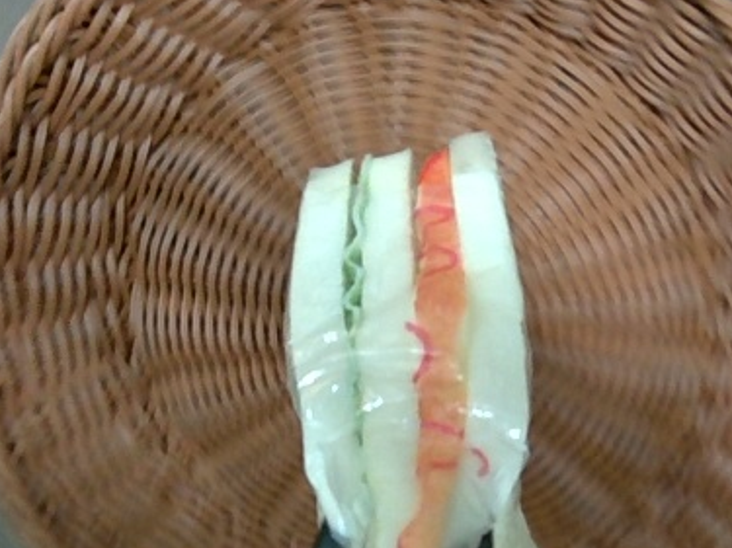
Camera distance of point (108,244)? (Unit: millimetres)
approximately 291 millimetres

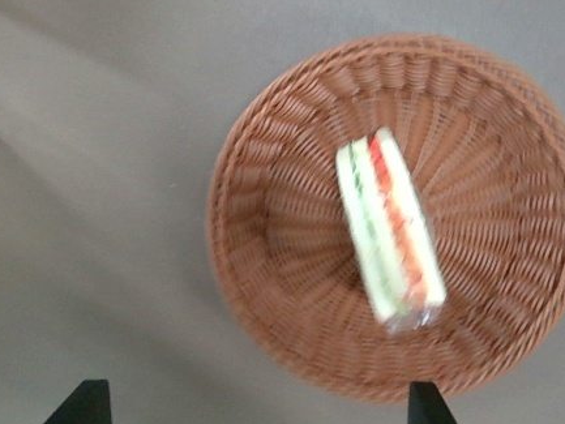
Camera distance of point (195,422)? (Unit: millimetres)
approximately 506 millimetres

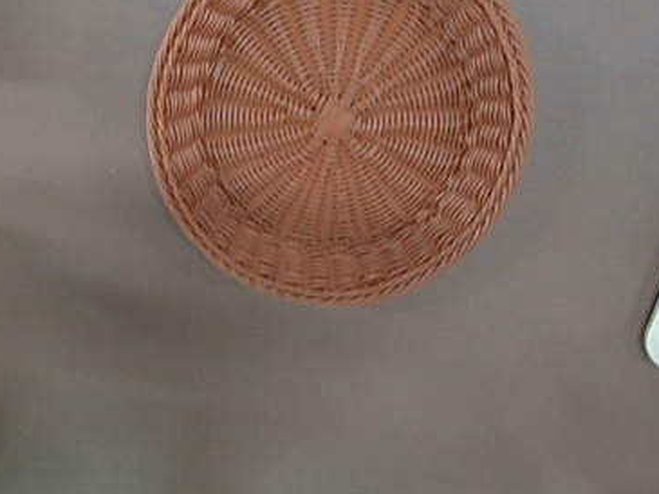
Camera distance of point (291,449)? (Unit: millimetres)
approximately 690 millimetres

